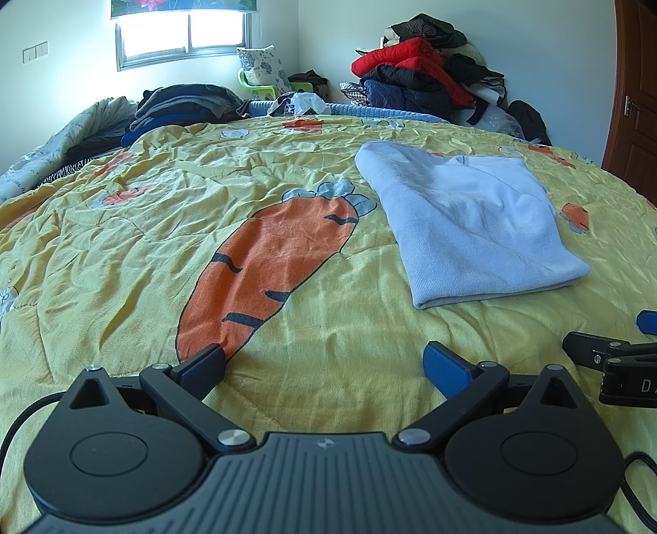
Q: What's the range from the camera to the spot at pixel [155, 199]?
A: The camera is 303 mm from the spot at pixel [155, 199].
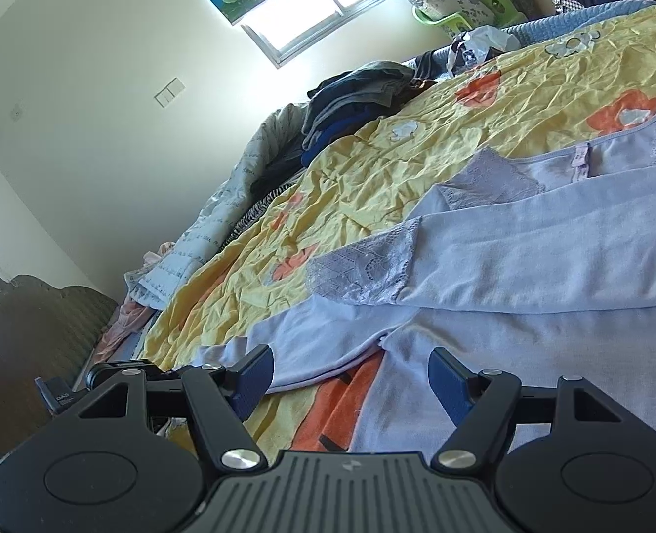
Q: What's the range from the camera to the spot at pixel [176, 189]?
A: The camera is 2047 mm from the spot at pixel [176, 189].
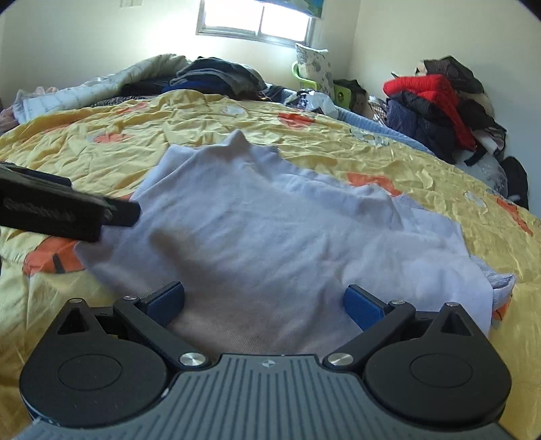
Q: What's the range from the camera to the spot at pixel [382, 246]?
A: The camera is 206 mm from the spot at pixel [382, 246].
